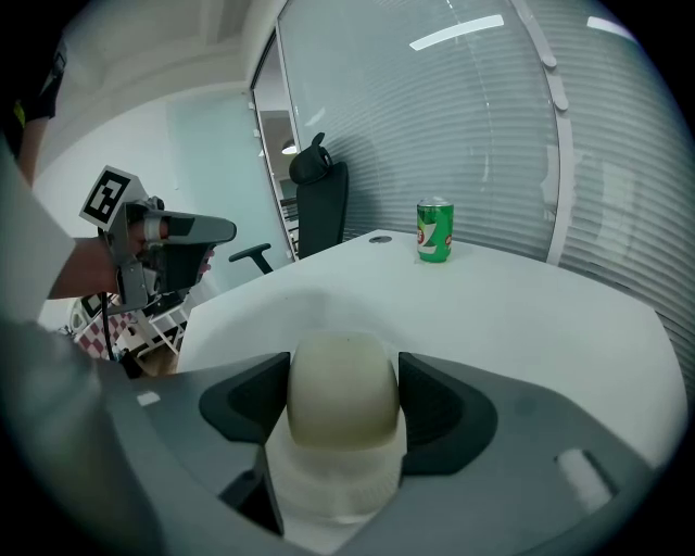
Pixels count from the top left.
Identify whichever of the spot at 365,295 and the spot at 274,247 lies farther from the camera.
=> spot at 274,247
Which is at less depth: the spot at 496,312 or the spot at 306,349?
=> spot at 306,349
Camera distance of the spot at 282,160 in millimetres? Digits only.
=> 2419
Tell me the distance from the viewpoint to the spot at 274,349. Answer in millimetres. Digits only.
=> 179
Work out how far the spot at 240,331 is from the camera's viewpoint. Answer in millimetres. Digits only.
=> 213
